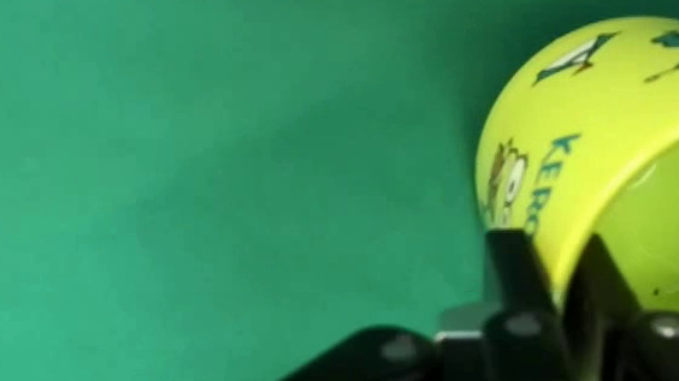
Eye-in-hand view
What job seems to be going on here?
Grasping a cup or bowl by its rim
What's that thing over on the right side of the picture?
It's a rounded yellow cup or bowl with cartoon figures and lettering on it.
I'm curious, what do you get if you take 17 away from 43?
Taking 17 away from 43 leaves 26.
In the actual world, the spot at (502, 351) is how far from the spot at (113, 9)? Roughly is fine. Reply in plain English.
Best guess: 153 millimeters.
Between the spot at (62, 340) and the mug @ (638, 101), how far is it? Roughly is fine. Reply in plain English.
It comes to 172 millimeters.
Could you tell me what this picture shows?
A black gripper is at the rim of a yellow cup or bowl with cartoon prints, against a plain green surface.
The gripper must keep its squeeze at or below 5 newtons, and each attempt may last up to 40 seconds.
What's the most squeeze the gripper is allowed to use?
5 newtons
